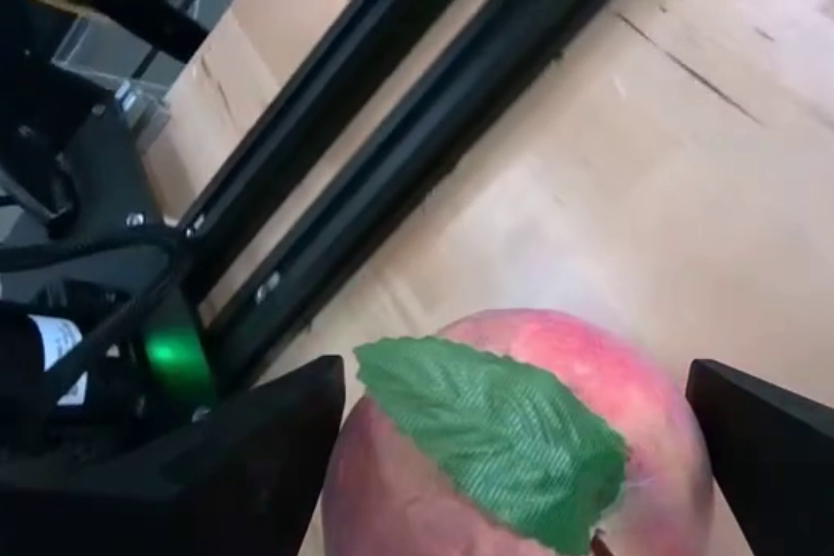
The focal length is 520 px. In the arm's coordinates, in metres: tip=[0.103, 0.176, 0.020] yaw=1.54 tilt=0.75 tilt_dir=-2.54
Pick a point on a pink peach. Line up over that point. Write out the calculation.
Pink peach: at (509, 449)
Spot straight below the gripper: (528, 383)
Error right in the image ~ 0.011 m (measured in the arm's xy plane; from this camera angle, the point appears left of the landing spot)
Error up in the image ~ -0.012 m
Image right, in the arm's axes = (cos(yaw), sin(yaw)) = (cos(1.54), sin(1.54)) = (0.031, 1.000)
Image up, in the arm's axes = (-sin(yaw), cos(yaw)) = (-1.000, 0.031)
Move = error right * image right + error up * image up = 0.011 * (0.031, 1.000) + (-0.012) * (-1.000, 0.031) = (0.012, 0.011) m
New position = tip + move = (0.103, 0.176) + (0.012, 0.011) = (0.115, 0.187) m
Length of the move = sqrt(0.012**2 + 0.011**2) = 0.016 m
Already lined up (within 0.02 m)? 0.016 < 0.02, so yes
